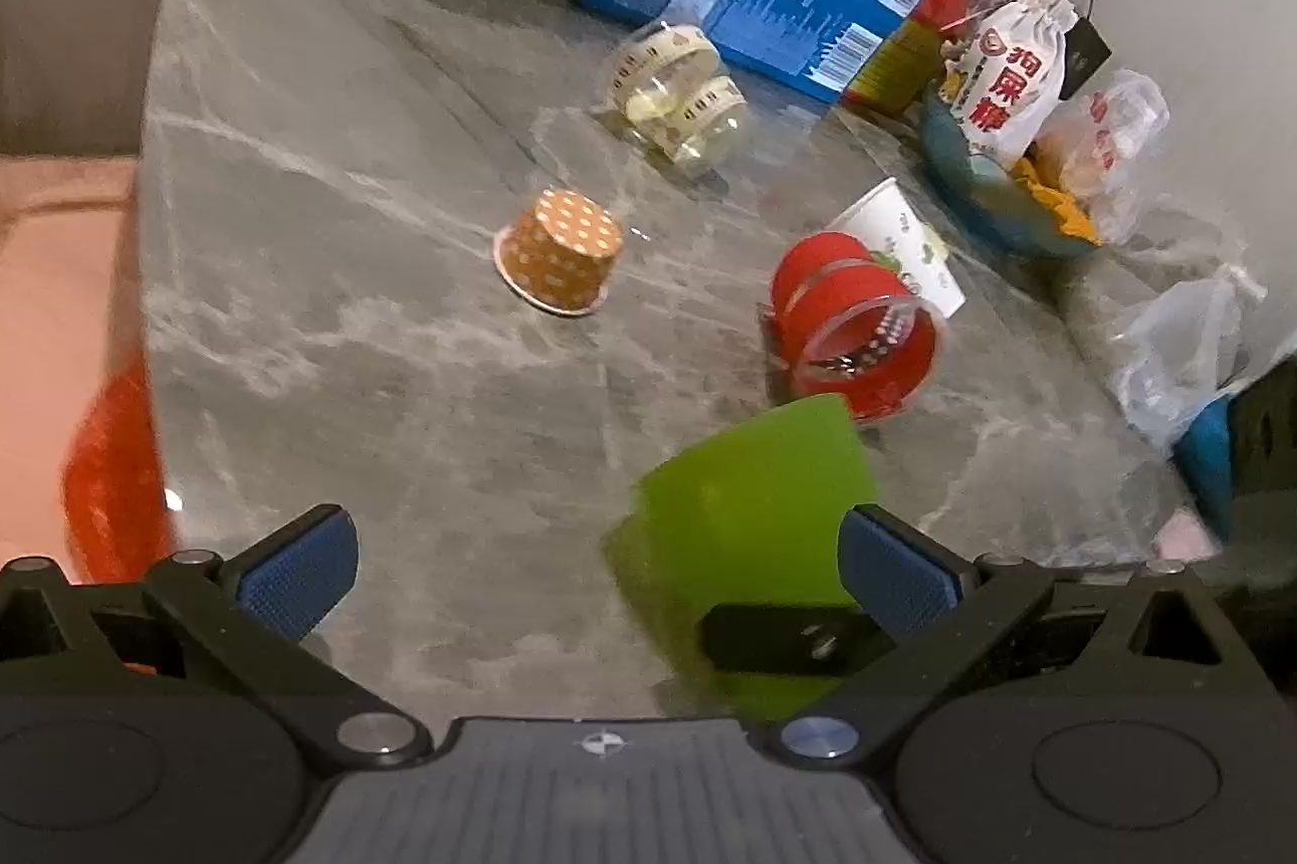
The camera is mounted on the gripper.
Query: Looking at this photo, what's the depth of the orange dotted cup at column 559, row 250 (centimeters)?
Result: Depth: 27.8 centimeters.
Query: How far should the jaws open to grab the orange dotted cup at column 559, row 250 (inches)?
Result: About 1.9 inches.
